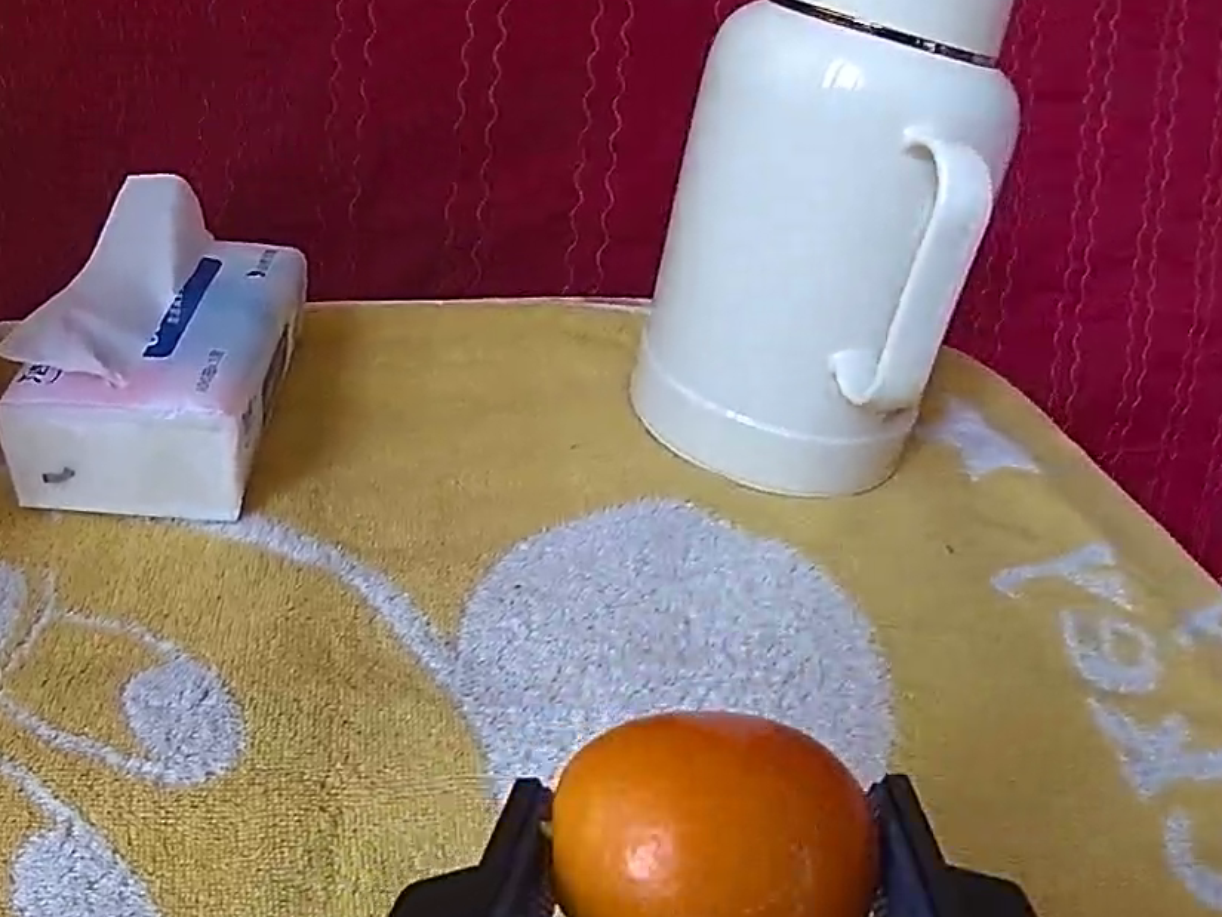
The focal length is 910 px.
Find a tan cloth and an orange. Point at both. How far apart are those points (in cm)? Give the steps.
Tan cloth: at (33, 668), depth ≈ 21.0 cm
Orange: at (716, 843), depth ≈ 9.6 cm
Difference across the image ≈ 19.7 cm
Depth difference = 21.0 - 9.6 = 11.4 cm
Total distance = sqrt(difference across the image^2 + depth difference^2) = sqrt(19.7^2 + 11.4^2) = 22.8 cm
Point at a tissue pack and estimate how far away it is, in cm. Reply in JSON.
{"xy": [139, 394], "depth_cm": 24.5}
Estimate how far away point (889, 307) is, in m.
0.309
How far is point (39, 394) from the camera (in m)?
0.233
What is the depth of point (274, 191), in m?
0.594
